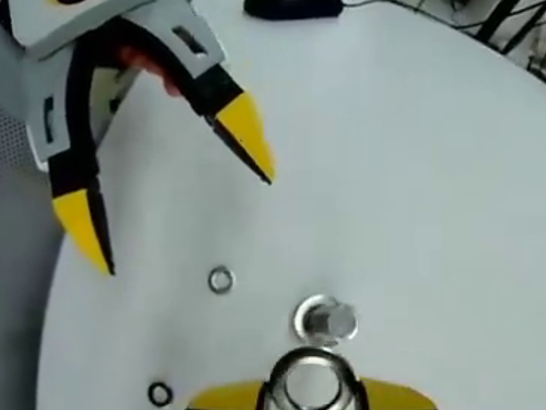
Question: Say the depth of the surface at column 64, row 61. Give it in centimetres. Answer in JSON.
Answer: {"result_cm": 12.9}

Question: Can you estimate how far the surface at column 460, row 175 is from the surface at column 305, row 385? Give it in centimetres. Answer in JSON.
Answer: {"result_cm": 23.0}

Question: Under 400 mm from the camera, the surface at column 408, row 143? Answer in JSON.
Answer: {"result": true}

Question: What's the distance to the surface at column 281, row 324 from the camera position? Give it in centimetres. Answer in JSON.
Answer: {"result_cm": 20.7}

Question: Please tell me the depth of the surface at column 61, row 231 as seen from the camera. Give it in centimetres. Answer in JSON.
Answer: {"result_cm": 22.4}

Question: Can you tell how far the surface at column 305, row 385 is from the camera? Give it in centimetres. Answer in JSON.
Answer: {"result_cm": 19.3}

